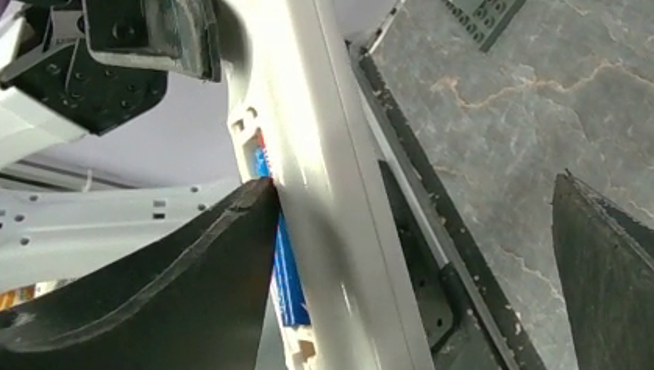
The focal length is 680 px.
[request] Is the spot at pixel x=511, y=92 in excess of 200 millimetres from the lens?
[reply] Yes
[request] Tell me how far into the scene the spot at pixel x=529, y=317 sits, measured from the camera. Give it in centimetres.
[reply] Approximately 46.7 centimetres
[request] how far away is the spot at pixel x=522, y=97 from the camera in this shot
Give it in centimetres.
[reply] Approximately 52.2 centimetres
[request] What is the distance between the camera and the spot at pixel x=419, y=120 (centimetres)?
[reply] Approximately 62.9 centimetres
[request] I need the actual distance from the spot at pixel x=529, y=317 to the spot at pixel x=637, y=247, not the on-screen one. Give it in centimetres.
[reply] Approximately 39.2 centimetres
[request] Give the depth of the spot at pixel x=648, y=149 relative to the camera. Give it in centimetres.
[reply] Approximately 41.5 centimetres
